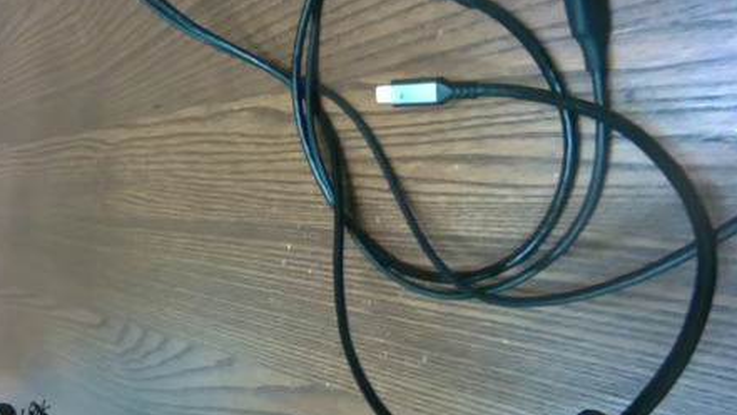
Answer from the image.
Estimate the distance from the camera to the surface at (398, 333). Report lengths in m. 0.266 metres.
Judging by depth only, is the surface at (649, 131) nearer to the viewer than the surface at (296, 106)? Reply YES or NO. YES.
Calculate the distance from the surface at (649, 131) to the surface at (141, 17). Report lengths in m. 0.322 metres.
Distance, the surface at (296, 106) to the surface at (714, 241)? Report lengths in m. 0.186 metres.
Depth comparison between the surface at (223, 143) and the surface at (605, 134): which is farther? The surface at (223, 143).
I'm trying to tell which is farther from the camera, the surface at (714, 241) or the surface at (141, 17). The surface at (141, 17).
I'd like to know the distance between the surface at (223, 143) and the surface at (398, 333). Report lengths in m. 0.158 metres.
